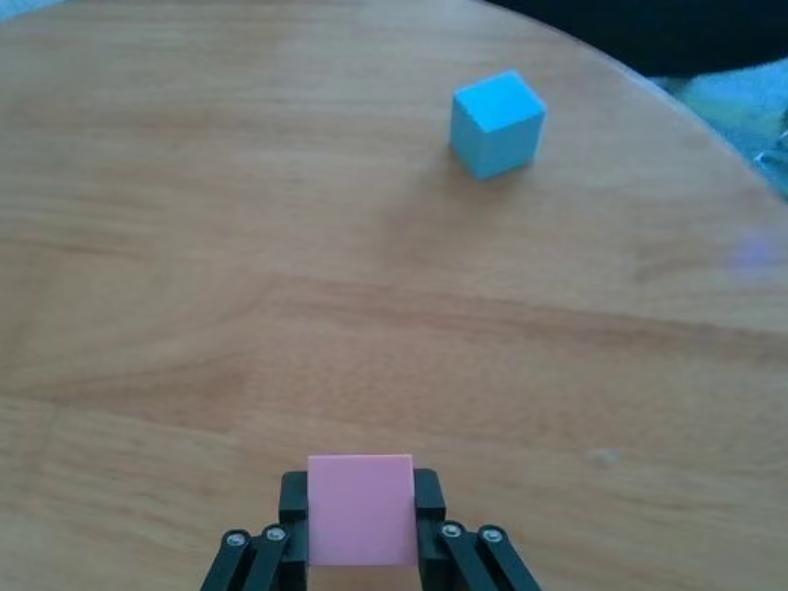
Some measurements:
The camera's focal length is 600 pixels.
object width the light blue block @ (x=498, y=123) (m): 0.046
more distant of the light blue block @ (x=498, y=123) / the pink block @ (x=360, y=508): light blue block
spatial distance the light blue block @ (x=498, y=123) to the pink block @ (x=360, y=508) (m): 0.180
